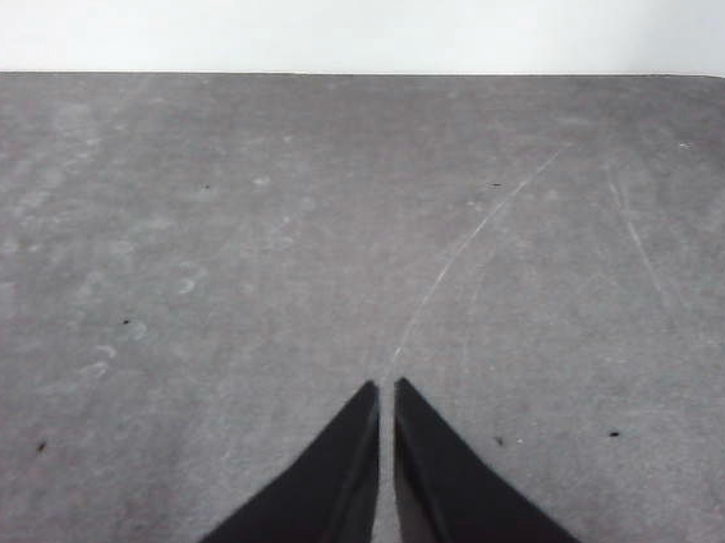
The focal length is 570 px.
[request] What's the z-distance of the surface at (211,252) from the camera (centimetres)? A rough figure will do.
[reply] It's about 37 centimetres away.
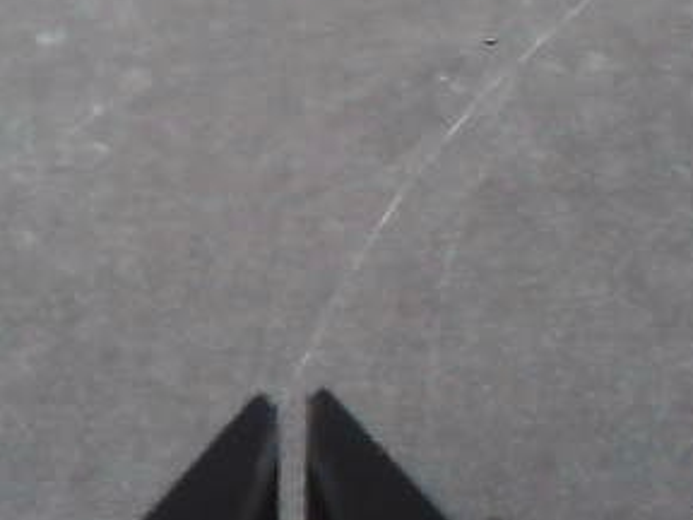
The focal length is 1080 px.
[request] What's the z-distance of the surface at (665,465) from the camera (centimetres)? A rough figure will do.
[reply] It's about 28 centimetres away.
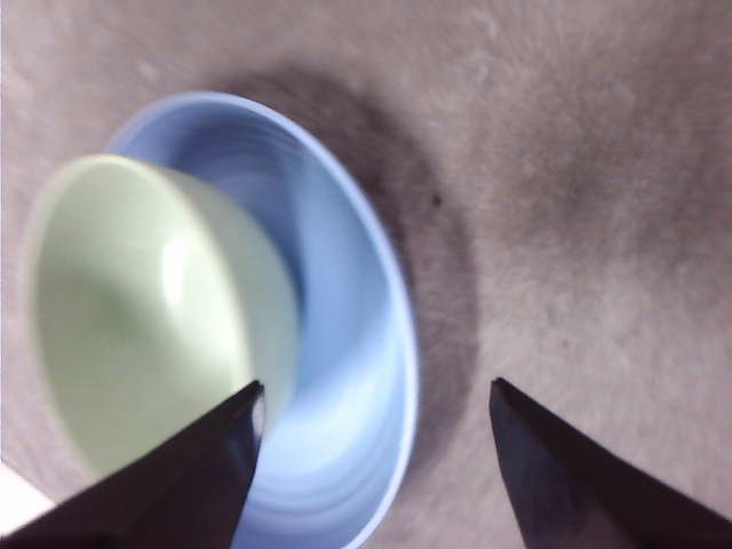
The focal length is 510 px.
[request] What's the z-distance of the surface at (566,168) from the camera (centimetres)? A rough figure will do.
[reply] It's about 16 centimetres away.
